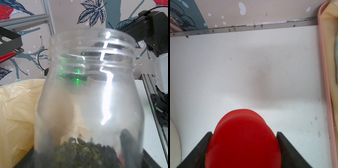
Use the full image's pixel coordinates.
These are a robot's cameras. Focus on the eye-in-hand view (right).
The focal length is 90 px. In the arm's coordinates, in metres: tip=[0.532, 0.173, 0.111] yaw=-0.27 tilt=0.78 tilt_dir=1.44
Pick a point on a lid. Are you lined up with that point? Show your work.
Lid: pixel (240, 146)
Spot straight below the gripper: (244, 136)
Error right in the image ~ 0.000 m
Error up in the image ~ -0.003 m
Image right, in the arm's axes = (cos(yaw), sin(yaw)) = (cos(-0.27), sin(-0.27)) = (0.964, -0.267)
Image up, in the arm's axes = (-sin(yaw), cos(yaw)) = (0.267, 0.964)
Move = error right * image right + error up * image up = 0.000 * (0.964, -0.267) + (-0.003) * (0.267, 0.964) = (-0.001, -0.003) m
Goal = tip + move = (0.532, 0.173) + (-0.001, -0.003) = (0.531, 0.170) m
Distance to move = sqrt((-0.001)**2 + (-0.003)**2) = 0.003 m
Lined up (within 0.02 m)? 0.003 < 0.02, so yes
